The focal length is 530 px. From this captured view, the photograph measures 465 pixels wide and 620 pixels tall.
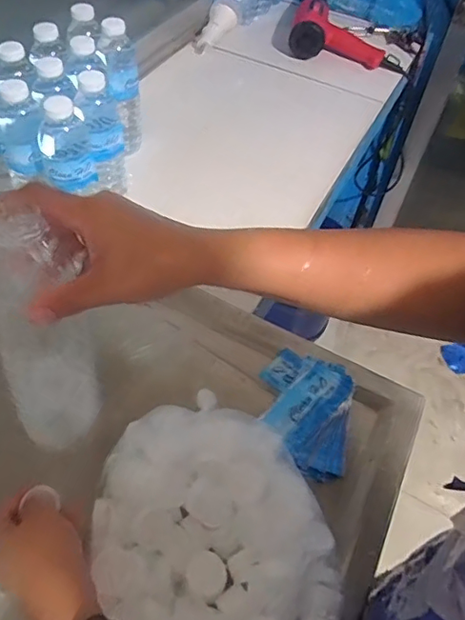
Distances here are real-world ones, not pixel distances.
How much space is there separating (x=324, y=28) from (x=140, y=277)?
86.8cm

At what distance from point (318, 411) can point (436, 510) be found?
101.1 cm

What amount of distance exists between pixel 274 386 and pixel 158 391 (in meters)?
0.121

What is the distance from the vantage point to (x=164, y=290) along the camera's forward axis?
1.141 ft

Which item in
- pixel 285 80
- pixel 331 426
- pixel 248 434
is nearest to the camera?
pixel 248 434

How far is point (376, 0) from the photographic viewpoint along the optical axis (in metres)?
1.085

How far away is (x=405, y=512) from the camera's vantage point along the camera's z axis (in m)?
1.396

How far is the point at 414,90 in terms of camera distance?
1030mm

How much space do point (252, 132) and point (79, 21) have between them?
0.416m

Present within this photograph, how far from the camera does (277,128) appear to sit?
100.9 cm

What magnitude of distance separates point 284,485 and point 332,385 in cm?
12.4

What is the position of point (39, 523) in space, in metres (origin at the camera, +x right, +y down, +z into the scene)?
(-0.142, 0.153, 0.409)

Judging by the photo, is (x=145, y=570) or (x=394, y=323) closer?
(x=394, y=323)

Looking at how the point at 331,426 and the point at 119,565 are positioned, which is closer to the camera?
the point at 119,565

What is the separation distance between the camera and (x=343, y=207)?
4.854 ft

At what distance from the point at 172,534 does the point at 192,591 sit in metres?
0.042

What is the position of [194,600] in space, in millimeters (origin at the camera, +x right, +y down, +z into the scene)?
(-30, 217, 439)

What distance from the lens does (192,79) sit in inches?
39.13

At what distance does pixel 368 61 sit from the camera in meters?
0.997

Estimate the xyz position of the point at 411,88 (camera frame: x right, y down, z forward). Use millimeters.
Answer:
(355, -444, 1025)

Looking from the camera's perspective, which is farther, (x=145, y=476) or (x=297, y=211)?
(x=297, y=211)

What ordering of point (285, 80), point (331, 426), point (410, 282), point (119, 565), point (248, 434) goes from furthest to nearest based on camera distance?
point (285, 80)
point (331, 426)
point (248, 434)
point (119, 565)
point (410, 282)

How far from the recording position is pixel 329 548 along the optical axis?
18.25 inches
